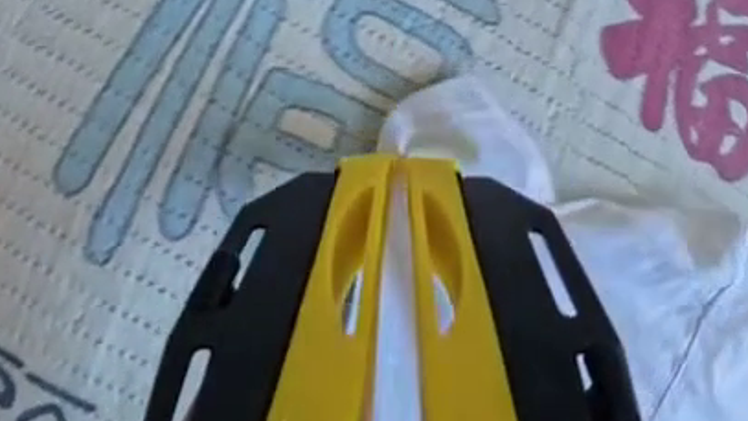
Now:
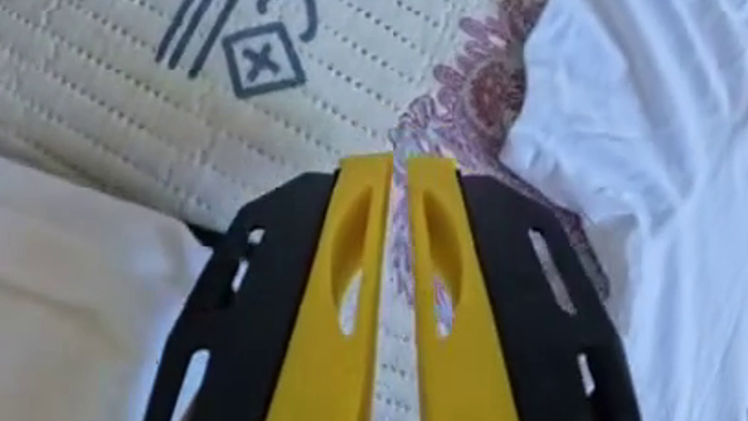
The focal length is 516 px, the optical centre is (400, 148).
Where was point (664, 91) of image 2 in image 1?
out of view
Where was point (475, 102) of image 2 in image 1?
out of view
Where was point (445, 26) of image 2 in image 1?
out of view
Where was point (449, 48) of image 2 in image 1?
out of view
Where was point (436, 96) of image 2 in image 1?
out of view
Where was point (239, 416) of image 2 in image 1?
on the gripper
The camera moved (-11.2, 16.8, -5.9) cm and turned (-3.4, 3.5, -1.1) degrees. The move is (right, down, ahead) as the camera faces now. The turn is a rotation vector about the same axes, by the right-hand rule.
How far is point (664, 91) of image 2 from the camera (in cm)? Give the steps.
Same point in image 1: out of view, so can't triangulate
Estimated depth ≈ 29.3 cm
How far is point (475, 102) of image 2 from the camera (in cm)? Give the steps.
Same point in image 1: out of view, so can't triangulate
Estimated depth ≈ 25.2 cm
